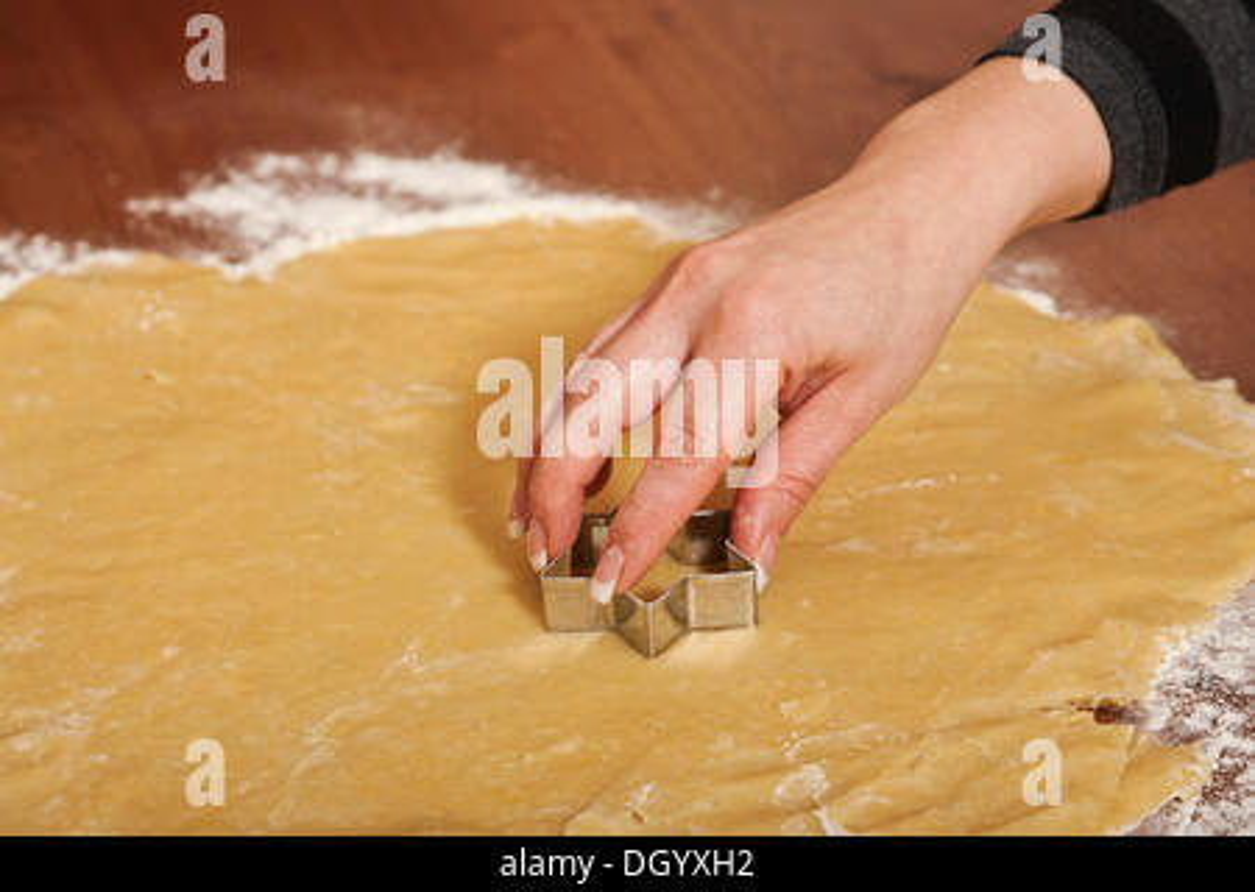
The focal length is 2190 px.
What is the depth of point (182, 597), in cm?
60.8
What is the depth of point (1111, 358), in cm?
71.1
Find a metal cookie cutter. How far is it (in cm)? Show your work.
Location: (667, 609)
Endpoints: (545, 595), (759, 578)
Size in pixels = √((759 − 545)² + (595 − 578)²) = 215 px
Physical size ≈ 5.7 cm
Depth = focal length × physical size / size in pixels = 2190 × 5.7 / 215 = 58.1 cm
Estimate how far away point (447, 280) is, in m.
0.765
